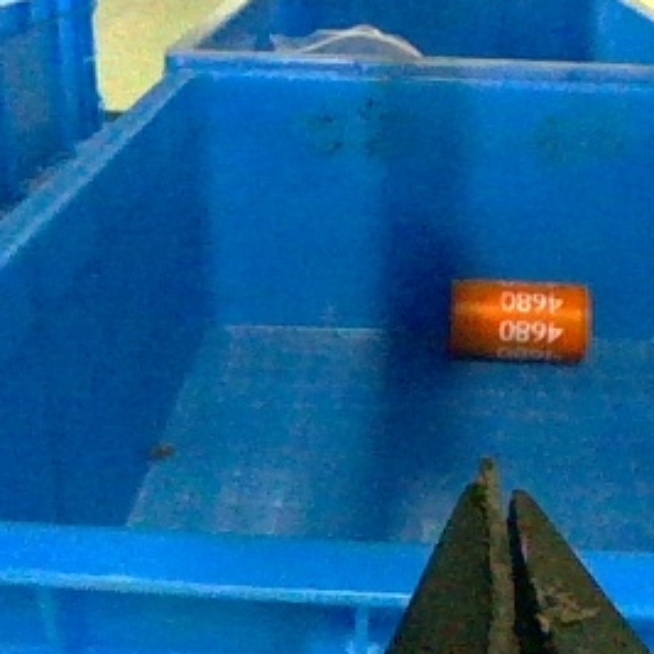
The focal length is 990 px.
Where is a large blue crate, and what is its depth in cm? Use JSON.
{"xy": [74, 552], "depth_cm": 16.1}
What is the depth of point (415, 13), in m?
0.993
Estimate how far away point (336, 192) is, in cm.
56.5
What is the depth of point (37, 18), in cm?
83.3
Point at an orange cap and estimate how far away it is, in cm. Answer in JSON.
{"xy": [503, 319], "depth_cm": 54.8}
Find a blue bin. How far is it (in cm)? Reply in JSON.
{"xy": [13, 33], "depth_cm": 78.0}
